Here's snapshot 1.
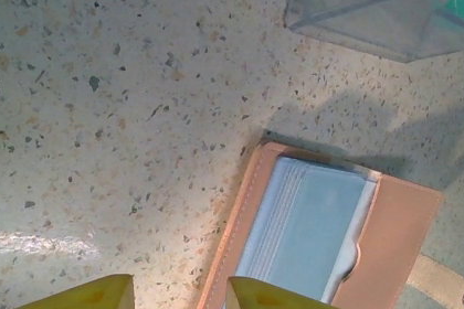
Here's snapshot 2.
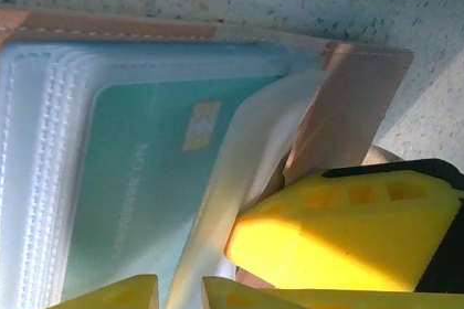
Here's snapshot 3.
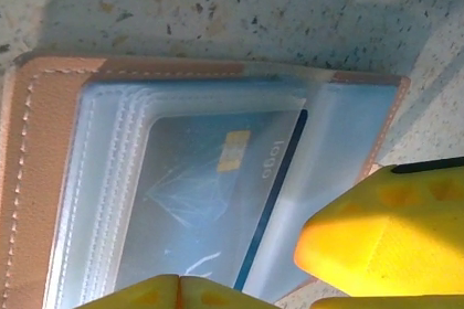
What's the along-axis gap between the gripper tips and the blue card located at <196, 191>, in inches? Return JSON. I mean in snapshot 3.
{"value_in": 0.8}
